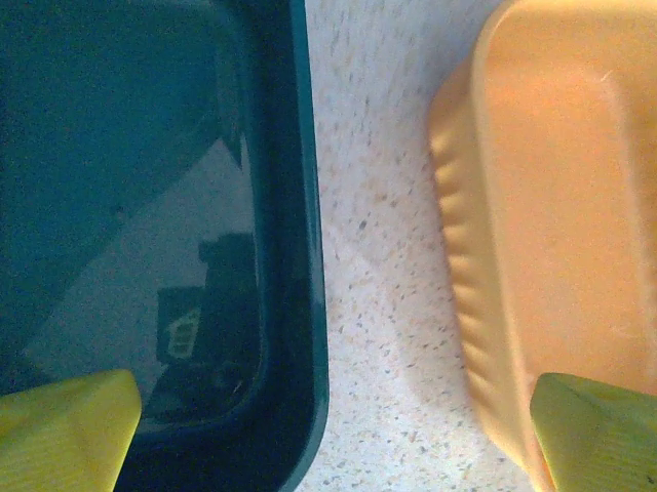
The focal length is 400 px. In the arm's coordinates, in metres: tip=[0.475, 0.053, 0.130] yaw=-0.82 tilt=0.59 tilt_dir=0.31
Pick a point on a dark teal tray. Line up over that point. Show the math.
Dark teal tray: pixel (160, 210)
Where the gripper would land: (284, 336)
Gap right in the picture ≈ -0.056 m
Gap up in the picture ≈ 0.056 m
Picture right, in the arm's axes = (cos(yaw), sin(yaw)) = (cos(-0.82), sin(-0.82)) = (0.682, -0.731)
Picture up, in the arm's axes = (-sin(yaw), cos(yaw)) = (0.731, 0.682)
Move = gap right · picture right + gap up · picture up = -0.056 · (0.682, -0.731) + 0.056 · (0.731, 0.682) = (0.003, 0.079) m
Target = tip + move = (0.475, 0.053) + (0.003, 0.079) = (0.478, 0.132) m
Length of the move = √(0.003² + 0.079²) = 0.079 m
Lined up before moving (within 0.02 m)? 0.079 ≥ 0.02, so no
